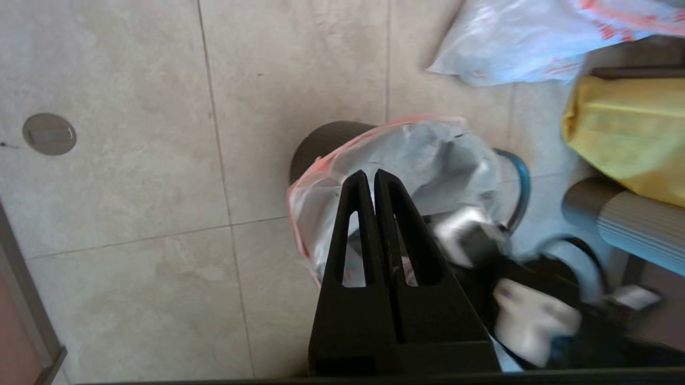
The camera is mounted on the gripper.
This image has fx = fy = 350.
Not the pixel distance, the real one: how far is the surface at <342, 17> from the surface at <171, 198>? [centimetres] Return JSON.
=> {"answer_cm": 41.0}
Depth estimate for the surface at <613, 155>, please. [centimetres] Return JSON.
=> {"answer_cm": 74.4}
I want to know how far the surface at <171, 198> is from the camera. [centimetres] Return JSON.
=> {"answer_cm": 57.0}
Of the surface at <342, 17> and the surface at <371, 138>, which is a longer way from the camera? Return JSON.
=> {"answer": "surface at <342, 17>"}
